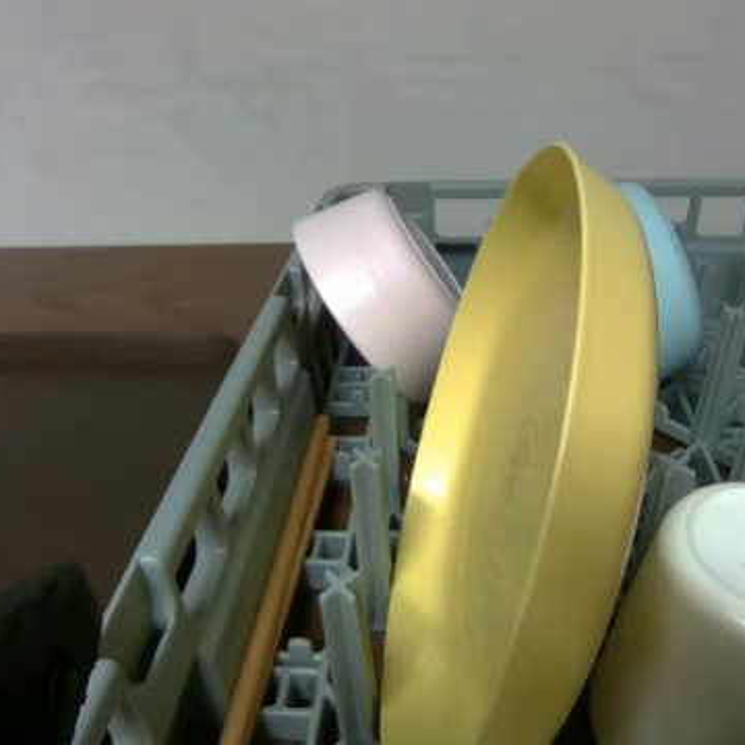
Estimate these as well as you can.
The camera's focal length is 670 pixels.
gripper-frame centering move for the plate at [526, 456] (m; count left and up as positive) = (-0.036, -0.049)
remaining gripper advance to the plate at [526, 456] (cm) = 12.2
